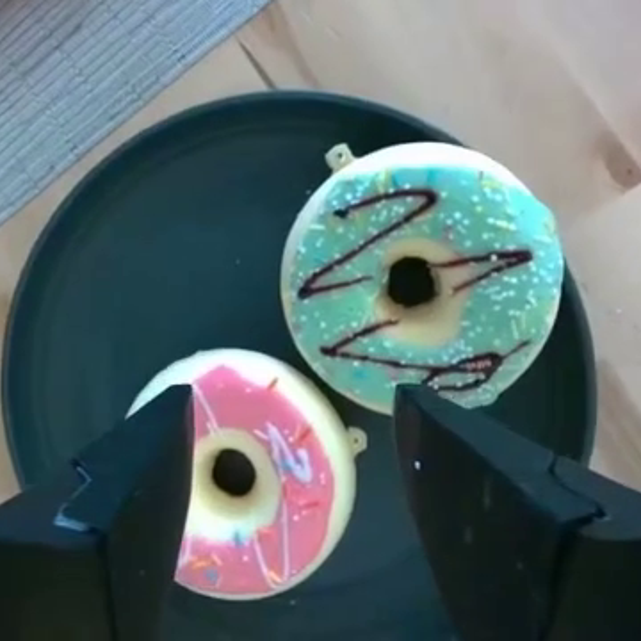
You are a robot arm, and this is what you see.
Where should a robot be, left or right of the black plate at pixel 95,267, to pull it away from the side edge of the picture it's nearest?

right

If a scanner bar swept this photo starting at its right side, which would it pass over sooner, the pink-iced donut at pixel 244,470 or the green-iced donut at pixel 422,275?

the green-iced donut

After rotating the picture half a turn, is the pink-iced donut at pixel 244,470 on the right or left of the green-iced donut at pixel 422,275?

right

